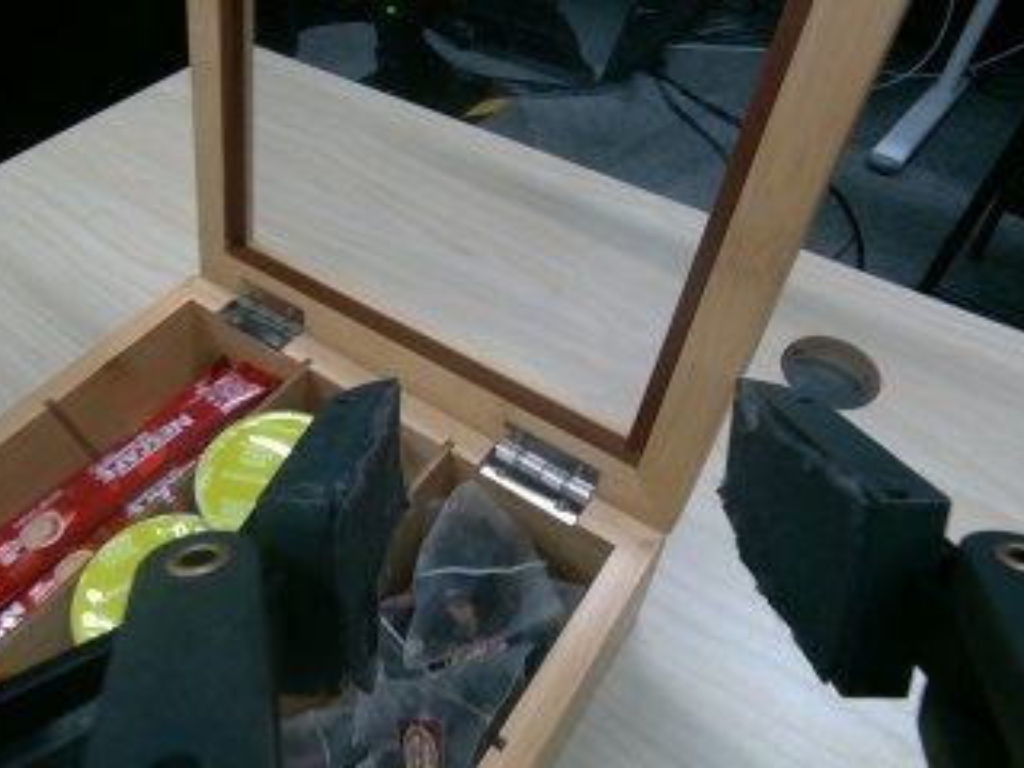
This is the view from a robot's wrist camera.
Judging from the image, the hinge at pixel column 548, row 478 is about 3.8 cm long.
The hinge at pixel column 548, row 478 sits 23.7 cm from the camera.
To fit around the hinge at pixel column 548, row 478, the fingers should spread 2.0 cm.
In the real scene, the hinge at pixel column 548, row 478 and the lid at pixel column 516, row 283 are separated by 6.7 cm, point to point.
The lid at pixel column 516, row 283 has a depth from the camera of 23.4 cm.
